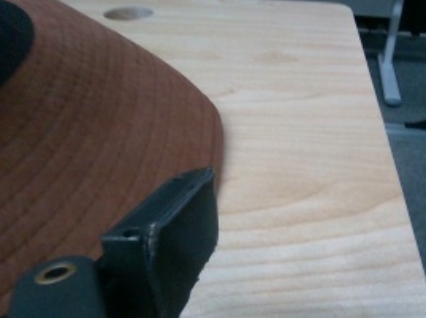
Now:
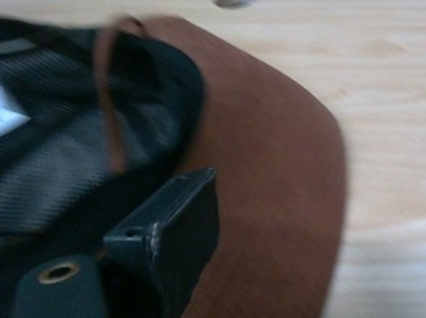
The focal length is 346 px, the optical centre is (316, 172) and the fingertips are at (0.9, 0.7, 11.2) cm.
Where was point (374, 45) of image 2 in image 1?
[268, 55]
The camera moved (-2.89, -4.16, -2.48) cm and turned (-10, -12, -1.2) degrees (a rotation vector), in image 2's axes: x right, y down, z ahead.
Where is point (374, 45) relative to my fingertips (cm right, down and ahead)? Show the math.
In image 1: (268, 55)
Lens distortion: small
Corrected for the turn = (268, 55) rotated by (10, 12, 1.2) degrees = (343, -17)
Disparity in y = -17 - 45 = -62 px
Pixels from centre = -17 - 172 = -189 px
Depth = (focal length * move down - pixels from centre * move ahead) / disparity = (346 * (-4.16) - (-189) * (-2.48)) / (-62) = (-1439.36 - 468.72) / (-62) = -1908.08 / (-62) = 30.8 cm
Right of the camera = (x - centre x) * depth / focal length = (374 - 316) * 30.8 / 346 = 5.2 cm
Down from the camera = (y - centre y) * depth / focal length = (45 - 172) * 30.8 / 346 = -11.3 cm
From the fingertips = (right, down, depth) - fingertips = (5.2, -11.3, 30.8) - (0.9, 0.7, 11.2) = (4.3, -12.0, 19.6) cm
Would closing now pinch that exact spot? no
